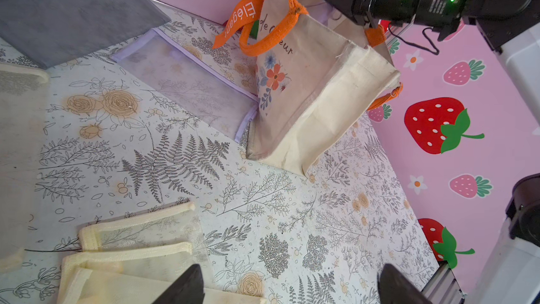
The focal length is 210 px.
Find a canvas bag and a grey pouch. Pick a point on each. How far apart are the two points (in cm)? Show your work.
Canvas bag: pixel (324, 76), depth ≈ 29.2 cm
Grey pouch: pixel (64, 16), depth ≈ 32.1 cm
Difference in the image plane ≈ 39.9 cm
Depth difference = 32.1 − 29.2 = 2.9 cm
Straight-line distance = √(difference in the image plane² + depth difference²) = √(39.9² + 2.9²) = 40.0 cm
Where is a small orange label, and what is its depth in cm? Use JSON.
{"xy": [246, 14], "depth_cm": 37.6}
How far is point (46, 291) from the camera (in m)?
0.204
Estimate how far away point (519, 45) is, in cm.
21.9
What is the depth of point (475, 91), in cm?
60.5
